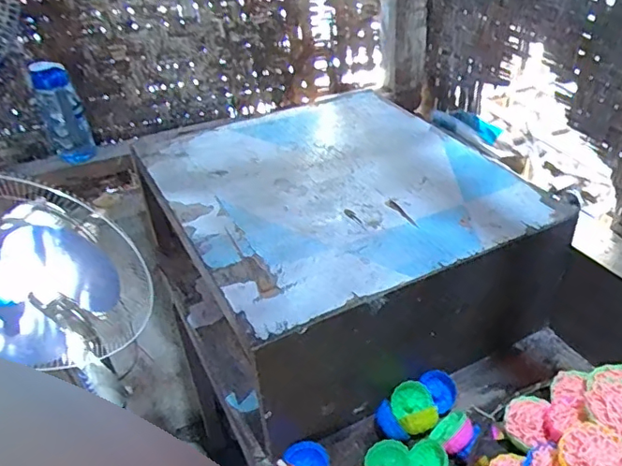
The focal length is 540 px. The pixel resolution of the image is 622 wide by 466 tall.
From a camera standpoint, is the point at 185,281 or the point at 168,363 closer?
the point at 185,281

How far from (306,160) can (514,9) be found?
0.54m

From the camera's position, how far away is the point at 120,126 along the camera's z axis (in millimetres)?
1265

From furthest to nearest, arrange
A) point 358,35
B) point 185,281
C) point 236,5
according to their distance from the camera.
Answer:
point 358,35 > point 236,5 > point 185,281

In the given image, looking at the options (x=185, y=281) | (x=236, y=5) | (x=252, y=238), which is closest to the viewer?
(x=252, y=238)

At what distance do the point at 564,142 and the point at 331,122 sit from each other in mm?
541

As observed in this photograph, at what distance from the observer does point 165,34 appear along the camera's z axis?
1.25m

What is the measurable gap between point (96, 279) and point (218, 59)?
0.62 m

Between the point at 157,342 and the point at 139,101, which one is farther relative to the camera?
the point at 157,342

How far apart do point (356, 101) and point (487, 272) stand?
57.3 cm

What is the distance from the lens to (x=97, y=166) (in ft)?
4.05

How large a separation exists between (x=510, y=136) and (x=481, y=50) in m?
0.20

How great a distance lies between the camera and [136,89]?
4.131 ft

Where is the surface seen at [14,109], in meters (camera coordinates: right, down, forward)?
(-0.578, -0.240, 1.116)

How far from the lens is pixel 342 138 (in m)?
1.03

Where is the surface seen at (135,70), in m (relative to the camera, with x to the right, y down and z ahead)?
(-0.387, -0.358, 1.249)

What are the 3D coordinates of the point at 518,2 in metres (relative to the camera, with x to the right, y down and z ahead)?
(0.412, -0.457, 1.073)

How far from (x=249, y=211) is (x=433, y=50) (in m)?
0.76

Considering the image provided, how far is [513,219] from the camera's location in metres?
0.78

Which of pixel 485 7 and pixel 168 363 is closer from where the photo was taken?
pixel 485 7

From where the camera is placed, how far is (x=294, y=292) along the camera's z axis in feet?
2.24

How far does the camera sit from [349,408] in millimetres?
758

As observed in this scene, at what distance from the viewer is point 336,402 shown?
2.413ft
